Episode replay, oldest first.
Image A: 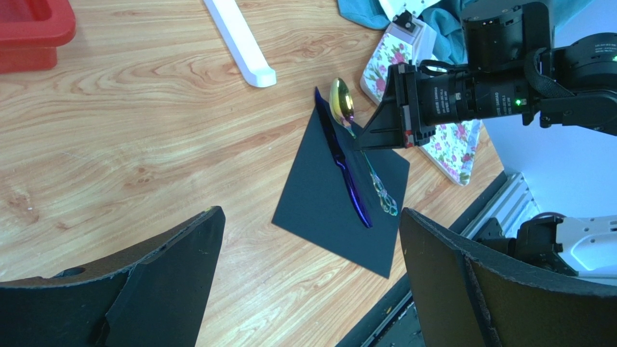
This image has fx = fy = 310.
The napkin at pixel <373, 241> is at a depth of 45 cm.
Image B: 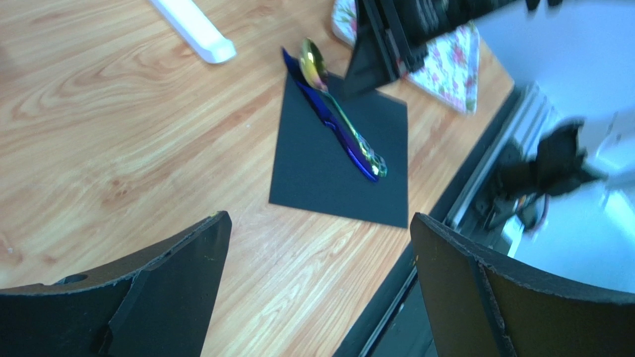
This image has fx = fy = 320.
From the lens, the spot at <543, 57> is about 67 cm away.
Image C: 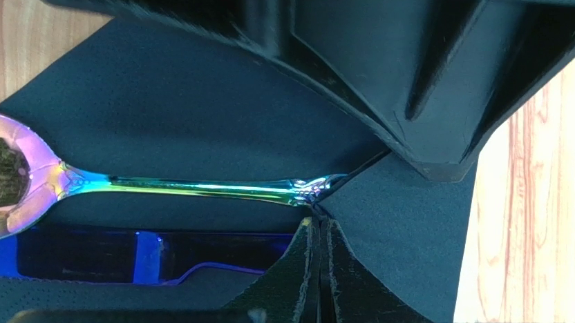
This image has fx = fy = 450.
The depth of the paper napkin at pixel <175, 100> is 16 cm.
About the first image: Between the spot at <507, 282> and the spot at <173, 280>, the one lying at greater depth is the spot at <173, 280>.
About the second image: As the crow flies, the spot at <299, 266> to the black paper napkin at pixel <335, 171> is 13 cm.
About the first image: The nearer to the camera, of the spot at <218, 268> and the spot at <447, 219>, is the spot at <218, 268>.
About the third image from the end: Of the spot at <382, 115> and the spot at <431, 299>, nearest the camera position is the spot at <431, 299>.
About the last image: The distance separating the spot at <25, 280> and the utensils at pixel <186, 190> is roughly 6 cm.
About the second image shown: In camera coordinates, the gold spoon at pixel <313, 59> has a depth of 41 cm.
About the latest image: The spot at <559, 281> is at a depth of 17 cm.
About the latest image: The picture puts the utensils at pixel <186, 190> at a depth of 16 cm.
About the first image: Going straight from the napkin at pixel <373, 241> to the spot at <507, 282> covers 39 cm.
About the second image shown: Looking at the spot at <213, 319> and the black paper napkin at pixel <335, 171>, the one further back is the black paper napkin at pixel <335, 171>.
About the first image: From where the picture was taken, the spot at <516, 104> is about 30 cm away.
